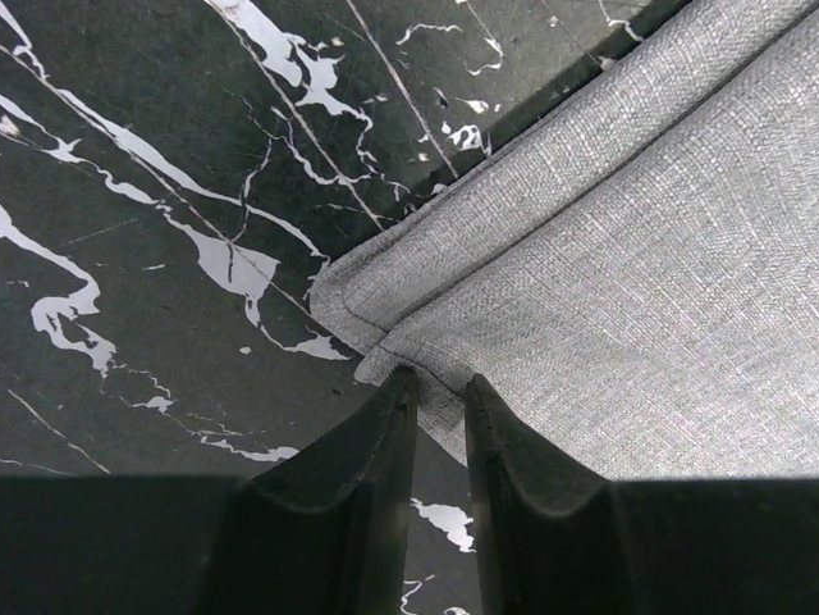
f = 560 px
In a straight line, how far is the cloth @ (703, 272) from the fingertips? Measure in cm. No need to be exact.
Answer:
8 centimetres
